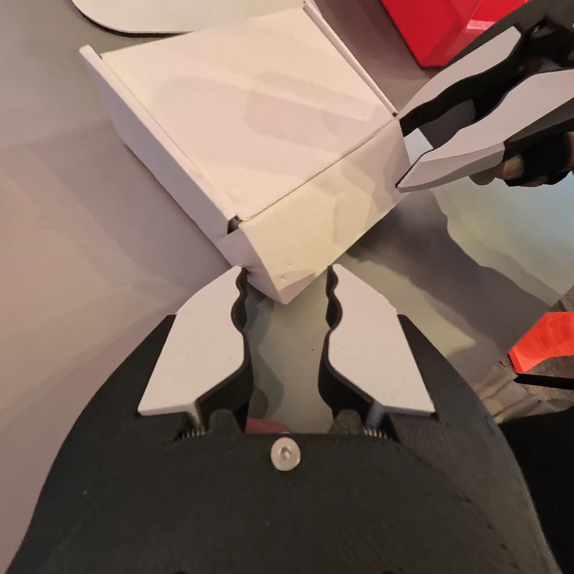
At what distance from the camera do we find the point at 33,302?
125mm

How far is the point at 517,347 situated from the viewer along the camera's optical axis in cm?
119.0

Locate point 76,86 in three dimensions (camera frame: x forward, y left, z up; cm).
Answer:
(16.0, 14.0, 13.4)

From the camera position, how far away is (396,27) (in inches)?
11.90

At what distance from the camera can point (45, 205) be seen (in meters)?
0.138

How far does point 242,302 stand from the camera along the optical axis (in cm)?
10.1

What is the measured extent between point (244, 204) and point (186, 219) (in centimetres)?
6.2

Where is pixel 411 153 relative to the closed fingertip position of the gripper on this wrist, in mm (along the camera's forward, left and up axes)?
(111, -131, 130)

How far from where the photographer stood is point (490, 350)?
220 millimetres

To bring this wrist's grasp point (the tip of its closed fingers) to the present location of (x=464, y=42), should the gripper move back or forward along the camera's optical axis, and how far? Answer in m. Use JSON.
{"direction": "forward", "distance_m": 0.127}

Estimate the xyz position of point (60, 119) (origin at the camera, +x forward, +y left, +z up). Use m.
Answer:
(0.152, 0.143, 0.106)

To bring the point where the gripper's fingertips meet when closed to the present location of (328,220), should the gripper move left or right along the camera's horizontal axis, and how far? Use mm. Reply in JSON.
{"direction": "right", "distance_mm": 25}

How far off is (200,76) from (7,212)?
12.8 centimetres

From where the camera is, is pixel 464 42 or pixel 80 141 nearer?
pixel 80 141

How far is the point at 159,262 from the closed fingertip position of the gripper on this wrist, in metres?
0.080

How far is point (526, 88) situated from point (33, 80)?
293 mm

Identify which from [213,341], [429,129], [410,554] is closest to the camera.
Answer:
[410,554]

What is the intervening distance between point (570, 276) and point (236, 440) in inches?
16.85

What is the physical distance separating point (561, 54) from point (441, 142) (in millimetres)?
72

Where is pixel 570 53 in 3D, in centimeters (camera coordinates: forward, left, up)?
(13.2, -15.5, 12.8)

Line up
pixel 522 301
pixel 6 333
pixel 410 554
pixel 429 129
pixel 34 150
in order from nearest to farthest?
pixel 410 554, pixel 6 333, pixel 34 150, pixel 429 129, pixel 522 301

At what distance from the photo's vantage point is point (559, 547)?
0.444ft

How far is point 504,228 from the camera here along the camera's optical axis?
0.893ft

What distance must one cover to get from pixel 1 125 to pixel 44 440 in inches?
6.97

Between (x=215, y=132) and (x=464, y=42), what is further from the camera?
(x=464, y=42)

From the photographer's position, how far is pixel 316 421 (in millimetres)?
156

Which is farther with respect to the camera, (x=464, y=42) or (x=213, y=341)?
(x=464, y=42)
